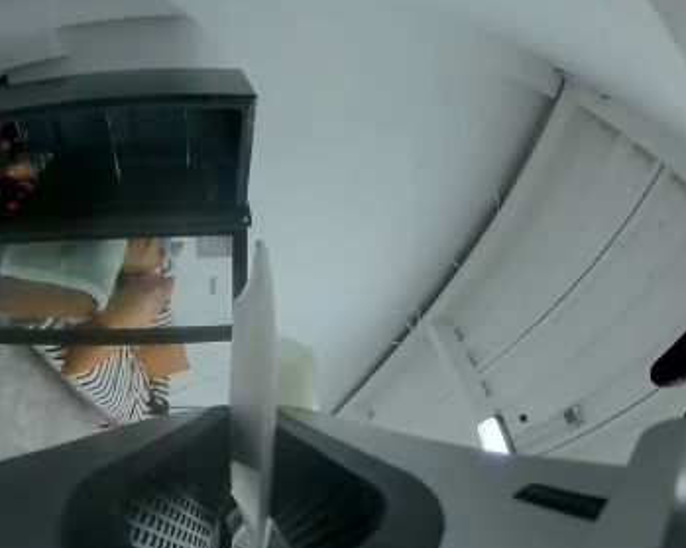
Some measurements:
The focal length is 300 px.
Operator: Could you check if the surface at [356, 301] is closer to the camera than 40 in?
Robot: no
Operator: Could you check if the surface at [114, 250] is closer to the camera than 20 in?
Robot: no
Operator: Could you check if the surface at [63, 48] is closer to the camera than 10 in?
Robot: no
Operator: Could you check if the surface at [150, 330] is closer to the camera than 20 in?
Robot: no
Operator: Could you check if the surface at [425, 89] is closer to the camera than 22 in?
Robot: no
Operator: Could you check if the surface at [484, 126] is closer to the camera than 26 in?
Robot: no
